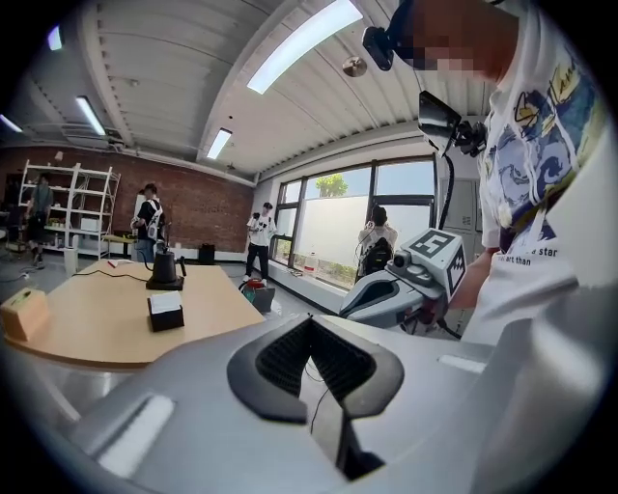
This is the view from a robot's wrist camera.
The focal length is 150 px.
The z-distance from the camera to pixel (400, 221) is 185cm.
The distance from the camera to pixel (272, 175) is 363cm.
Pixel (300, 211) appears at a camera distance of 326cm.
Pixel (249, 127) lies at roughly 204cm from the camera.
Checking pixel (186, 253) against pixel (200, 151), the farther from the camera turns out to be pixel (186, 253).
